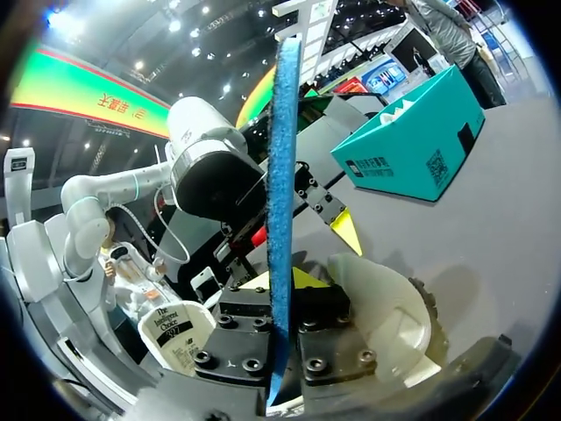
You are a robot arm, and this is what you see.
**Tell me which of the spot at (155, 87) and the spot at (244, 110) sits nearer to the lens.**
The spot at (155, 87).

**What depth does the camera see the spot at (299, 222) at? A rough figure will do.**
Around 73 cm.

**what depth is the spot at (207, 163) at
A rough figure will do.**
Around 13 cm.

